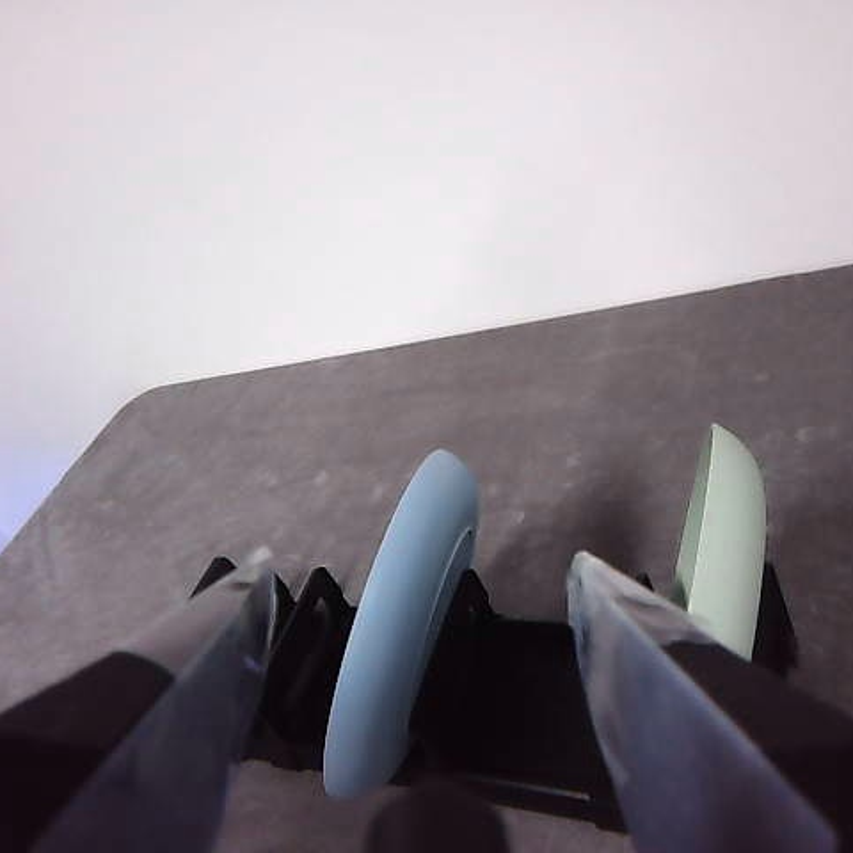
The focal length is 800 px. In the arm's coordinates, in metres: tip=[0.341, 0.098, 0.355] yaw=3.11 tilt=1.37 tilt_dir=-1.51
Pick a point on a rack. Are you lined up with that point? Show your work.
Rack: pixel (509, 683)
Going straight down, the gripper lands: below the picture
Gap right in the picture ≈ -0.069 m
Gap up in the picture ≈ 0.231 m
Picture right, in the arm's axes = (cos(yaw), sin(yaw)) = (cos(3.11), sin(3.11)) = (-1.000, 0.032)
Picture up, in the arm's axes = (-sin(yaw), cos(yaw)) = (-0.032, -1.000)
Move = gap right × picture right + gap up × picture up = -0.069 × (-1.000, 0.032) + 0.231 × (-0.032, -1.000) = (0.062, -0.233) m
Target = tip + move = (0.341, 0.098) + (0.062, -0.233) = (0.403, -0.135) m
Distance to move = √(0.062² + (-0.233)²) = 0.241 m
Lined up (within 0.02 m)? 0.241 ≥ 0.02, so no
